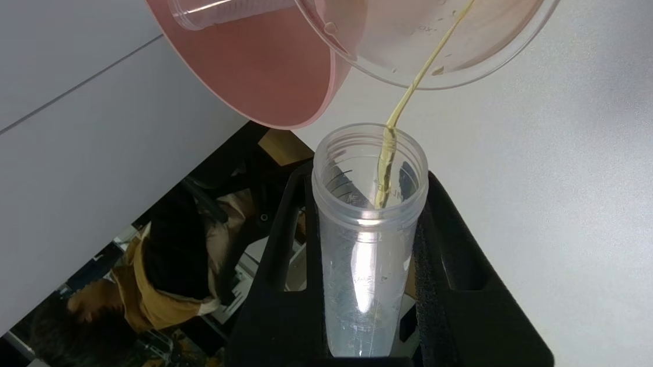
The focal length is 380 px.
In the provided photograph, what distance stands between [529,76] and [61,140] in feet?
1.375

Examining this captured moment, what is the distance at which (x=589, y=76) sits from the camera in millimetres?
183

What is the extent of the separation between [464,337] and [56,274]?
677mm

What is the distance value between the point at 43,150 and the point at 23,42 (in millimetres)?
129

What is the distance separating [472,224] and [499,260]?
4.3 cm

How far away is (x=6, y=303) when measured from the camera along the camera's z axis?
1.677 feet

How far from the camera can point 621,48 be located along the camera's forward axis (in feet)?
0.548

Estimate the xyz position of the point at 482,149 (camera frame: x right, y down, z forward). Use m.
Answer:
(0.107, -0.023, 0.256)

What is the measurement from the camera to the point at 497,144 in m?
0.246

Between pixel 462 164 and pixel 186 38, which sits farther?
pixel 462 164

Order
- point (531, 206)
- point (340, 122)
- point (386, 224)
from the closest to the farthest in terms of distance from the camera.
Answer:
point (386, 224), point (531, 206), point (340, 122)

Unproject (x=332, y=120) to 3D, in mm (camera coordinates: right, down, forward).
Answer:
(5, -57, 343)

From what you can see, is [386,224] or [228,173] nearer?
[386,224]

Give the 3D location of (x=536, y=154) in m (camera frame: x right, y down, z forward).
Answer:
(0.131, -0.018, 0.232)

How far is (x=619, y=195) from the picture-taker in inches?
8.43

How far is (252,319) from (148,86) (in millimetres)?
439

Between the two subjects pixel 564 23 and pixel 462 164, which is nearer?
pixel 564 23

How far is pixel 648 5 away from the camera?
0.498 ft

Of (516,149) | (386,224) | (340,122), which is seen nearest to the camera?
(386,224)

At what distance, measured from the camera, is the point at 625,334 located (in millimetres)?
288

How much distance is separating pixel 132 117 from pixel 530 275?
459 mm

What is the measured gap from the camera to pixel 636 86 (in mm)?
173

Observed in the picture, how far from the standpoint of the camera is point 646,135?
0.184 m
